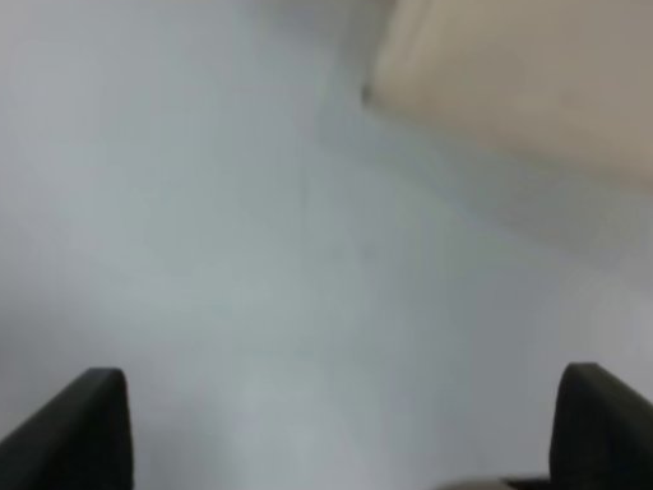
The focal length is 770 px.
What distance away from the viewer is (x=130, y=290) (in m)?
0.344

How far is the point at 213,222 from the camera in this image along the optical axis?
0.338m

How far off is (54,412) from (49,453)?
0.035ft

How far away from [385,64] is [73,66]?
0.419ft

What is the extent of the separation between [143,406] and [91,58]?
0.517 feet

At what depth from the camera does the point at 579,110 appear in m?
0.329

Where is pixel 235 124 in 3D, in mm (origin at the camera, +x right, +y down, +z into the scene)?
(-39, -51, 326)

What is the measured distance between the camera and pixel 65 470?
0.097 meters

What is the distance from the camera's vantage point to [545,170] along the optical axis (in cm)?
34.1

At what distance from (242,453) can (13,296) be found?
0.127 m

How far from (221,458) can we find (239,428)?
0.059 ft

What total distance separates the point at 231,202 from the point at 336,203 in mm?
46

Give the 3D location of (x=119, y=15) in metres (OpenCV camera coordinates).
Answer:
(-0.083, -0.092, 0.310)

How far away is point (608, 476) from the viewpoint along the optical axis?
10.4 centimetres

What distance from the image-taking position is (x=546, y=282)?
14.05 inches

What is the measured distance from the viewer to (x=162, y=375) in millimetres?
356

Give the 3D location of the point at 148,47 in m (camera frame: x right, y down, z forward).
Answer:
(-0.072, -0.080, 0.315)

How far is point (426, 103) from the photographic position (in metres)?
0.327
